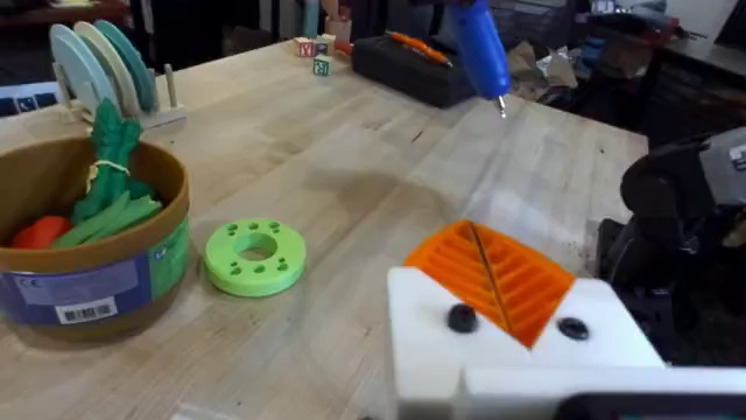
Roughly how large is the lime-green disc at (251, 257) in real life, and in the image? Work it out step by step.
Physical size: about 8.3 cm
Edges: (205, 257), (304, 257)
Apparent size = 304 - 205 = 99 px
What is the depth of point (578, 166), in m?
0.670
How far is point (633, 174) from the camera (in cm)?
37.7
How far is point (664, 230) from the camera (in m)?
0.368
